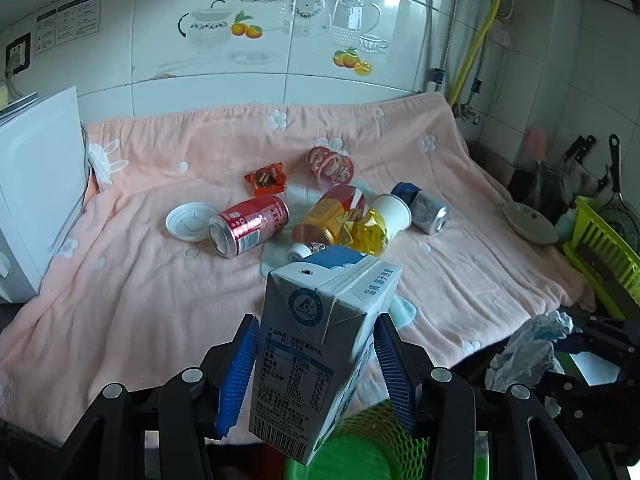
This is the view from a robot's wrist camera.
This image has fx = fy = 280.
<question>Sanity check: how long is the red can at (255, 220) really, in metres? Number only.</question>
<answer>0.120</answer>
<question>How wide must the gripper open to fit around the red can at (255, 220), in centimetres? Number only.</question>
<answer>6.3</answer>
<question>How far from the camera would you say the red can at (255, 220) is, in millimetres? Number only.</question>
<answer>373</answer>
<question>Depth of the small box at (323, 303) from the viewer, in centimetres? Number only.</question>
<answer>9.9</answer>
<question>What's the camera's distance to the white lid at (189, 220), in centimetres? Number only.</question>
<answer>43.1</answer>
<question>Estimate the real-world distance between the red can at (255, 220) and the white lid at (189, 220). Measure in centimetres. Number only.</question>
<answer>14.0</answer>
